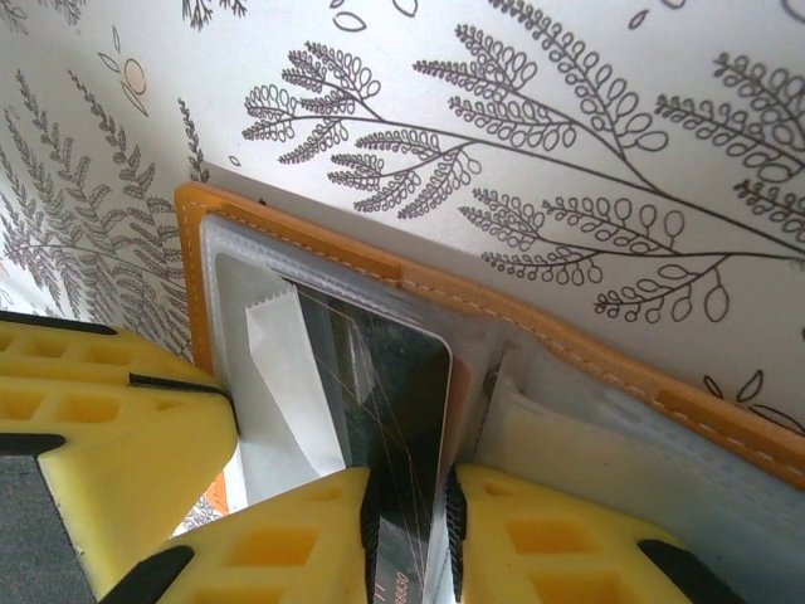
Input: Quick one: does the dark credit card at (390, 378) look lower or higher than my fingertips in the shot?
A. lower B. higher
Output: B. higher
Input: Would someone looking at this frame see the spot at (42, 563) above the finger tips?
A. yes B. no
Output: B. no
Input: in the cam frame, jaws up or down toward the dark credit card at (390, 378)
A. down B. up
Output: B. up
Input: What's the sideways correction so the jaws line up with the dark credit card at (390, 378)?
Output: 0.004 meters left
